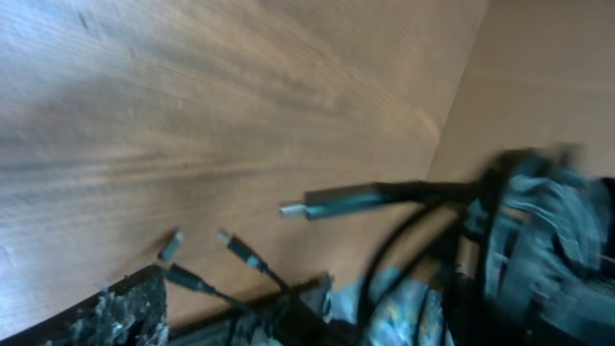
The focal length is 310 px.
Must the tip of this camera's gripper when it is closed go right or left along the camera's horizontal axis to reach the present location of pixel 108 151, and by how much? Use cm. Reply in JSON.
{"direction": "left", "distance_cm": 15.9}

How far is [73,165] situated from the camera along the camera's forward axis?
0.23m

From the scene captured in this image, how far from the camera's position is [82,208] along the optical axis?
0.25m

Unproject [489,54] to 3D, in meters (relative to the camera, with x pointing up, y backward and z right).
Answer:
(0.321, -0.832, 0.487)

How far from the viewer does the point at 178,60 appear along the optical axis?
26.7cm

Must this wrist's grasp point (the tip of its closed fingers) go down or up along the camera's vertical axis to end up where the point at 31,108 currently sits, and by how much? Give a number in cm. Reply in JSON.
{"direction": "up", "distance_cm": 7.7}

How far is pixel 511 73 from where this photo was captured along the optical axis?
797mm

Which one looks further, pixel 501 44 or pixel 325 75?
pixel 501 44

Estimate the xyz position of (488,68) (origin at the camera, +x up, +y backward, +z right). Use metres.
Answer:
(0.282, -0.831, 0.483)

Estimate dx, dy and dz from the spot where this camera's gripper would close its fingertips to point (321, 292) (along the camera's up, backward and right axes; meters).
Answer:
(-0.187, -0.485, 0.025)

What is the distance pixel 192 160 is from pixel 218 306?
0.689 ft

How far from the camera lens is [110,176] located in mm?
255

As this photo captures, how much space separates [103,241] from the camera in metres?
0.27

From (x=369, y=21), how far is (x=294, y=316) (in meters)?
0.44

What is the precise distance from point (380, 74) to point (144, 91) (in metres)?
0.39

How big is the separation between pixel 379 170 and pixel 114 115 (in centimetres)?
50.1

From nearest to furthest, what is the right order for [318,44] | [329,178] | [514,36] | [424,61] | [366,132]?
[318,44], [329,178], [366,132], [424,61], [514,36]

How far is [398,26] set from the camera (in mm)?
523

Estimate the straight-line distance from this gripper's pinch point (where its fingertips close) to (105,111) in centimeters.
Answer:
22.6

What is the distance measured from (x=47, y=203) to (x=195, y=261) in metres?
0.16

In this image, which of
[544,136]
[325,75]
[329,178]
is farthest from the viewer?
[544,136]

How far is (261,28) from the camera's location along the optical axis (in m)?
0.32

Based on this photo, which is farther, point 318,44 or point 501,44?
point 501,44

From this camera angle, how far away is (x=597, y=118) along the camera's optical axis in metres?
0.69

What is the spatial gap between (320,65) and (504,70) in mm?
652

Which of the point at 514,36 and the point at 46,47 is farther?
the point at 514,36

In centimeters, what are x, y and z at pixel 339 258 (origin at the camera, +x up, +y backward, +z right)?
(-17.1, -63.3, 6.3)
